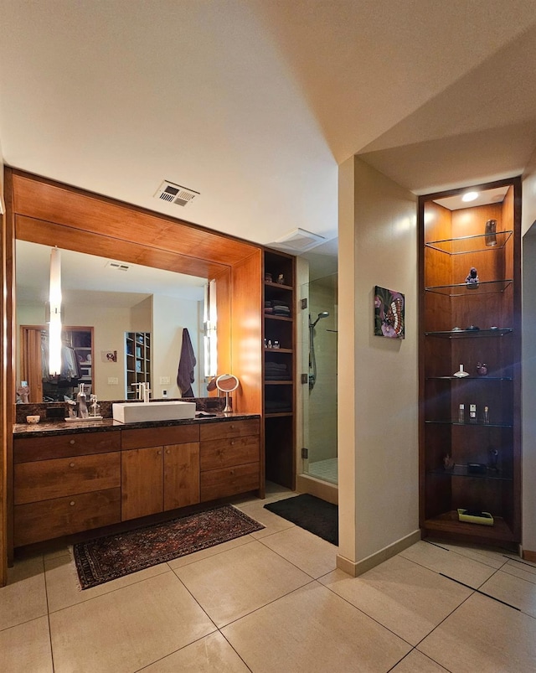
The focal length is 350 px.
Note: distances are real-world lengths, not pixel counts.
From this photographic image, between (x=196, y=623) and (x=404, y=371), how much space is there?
1.90 m

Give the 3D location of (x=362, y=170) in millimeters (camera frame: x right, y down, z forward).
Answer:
(586, -1031, 2176)

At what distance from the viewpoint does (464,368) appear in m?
2.74

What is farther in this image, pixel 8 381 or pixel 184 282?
pixel 184 282

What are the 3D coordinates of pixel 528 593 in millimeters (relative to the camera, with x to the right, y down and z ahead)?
(1407, 1387, 1887)

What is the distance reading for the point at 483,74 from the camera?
148 cm

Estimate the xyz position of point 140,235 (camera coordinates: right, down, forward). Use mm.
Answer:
(-1113, -876, 3049)

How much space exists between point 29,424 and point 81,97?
2.37 metres

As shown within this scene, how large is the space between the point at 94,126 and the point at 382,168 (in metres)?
1.69

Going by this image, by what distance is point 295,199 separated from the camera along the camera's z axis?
2615mm

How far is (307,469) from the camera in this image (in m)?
3.70

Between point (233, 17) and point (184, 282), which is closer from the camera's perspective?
point (233, 17)

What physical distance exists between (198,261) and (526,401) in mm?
3061

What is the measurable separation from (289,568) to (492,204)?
9.81 ft

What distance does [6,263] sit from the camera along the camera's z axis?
2.18 metres

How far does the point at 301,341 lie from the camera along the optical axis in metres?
3.79

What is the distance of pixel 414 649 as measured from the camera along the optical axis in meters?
1.51

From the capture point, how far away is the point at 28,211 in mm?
2562

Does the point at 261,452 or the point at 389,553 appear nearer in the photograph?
the point at 389,553

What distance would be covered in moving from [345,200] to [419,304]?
1.00 m

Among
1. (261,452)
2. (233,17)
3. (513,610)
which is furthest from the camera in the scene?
(261,452)

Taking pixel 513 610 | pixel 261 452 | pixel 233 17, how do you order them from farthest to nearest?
1. pixel 261 452
2. pixel 513 610
3. pixel 233 17

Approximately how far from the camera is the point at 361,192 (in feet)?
7.12
